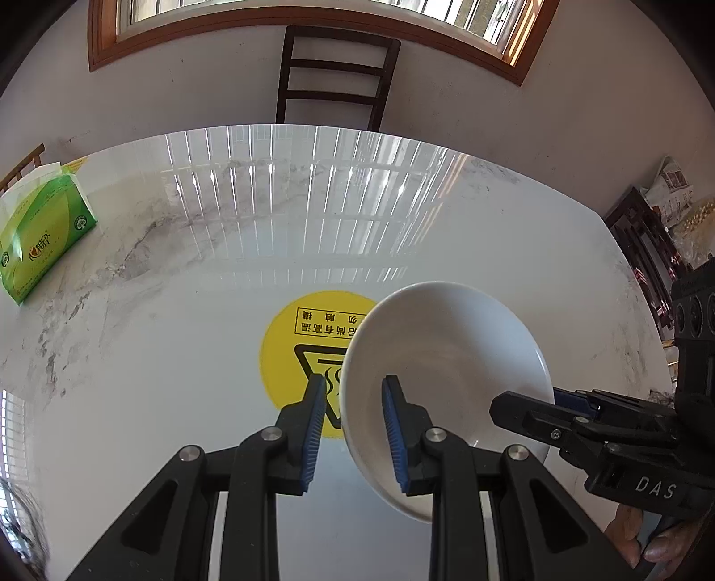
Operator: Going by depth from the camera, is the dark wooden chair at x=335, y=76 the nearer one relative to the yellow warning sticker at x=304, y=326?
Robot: Nope.
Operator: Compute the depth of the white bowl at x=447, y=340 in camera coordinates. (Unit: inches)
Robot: 5.9 inches.
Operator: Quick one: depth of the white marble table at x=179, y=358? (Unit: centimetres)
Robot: 14.8 centimetres.
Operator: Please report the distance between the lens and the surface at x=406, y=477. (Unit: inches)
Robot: 2.6 inches.
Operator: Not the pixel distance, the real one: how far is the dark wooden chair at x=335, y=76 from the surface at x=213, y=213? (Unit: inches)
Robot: 30.0 inches.
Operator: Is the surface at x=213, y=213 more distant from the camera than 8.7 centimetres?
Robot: Yep.
